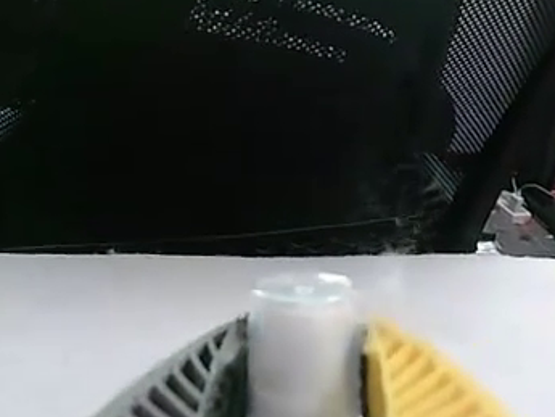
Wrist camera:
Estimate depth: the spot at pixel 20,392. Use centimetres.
30.6
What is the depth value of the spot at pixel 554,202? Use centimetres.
248.1
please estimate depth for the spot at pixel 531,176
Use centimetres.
259.9
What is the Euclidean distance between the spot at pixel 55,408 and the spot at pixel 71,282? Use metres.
0.087
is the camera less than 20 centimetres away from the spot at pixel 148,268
No.
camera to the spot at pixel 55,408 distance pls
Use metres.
0.300
